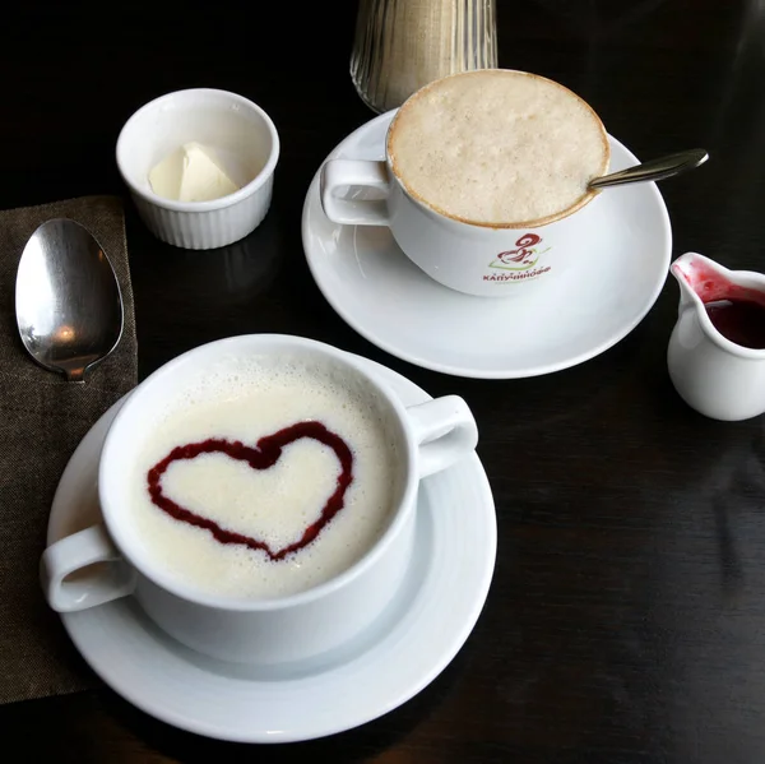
**Question:** What's the actual width across the white saucer under bowl located at (315, 683)? Report lengths in meters.
**Answer:** 0.144 m.

**Question:** More than 0.096 m wide: is that true of the metal spoon on napkin located at (68, 299)? (yes/no)
**Answer:** No.

**Question:** Which of these is closer to the viewer: the white saucer under bowl located at (315, 683) or the metal spoon on napkin located at (68, 299)?
**Answer:** The white saucer under bowl.

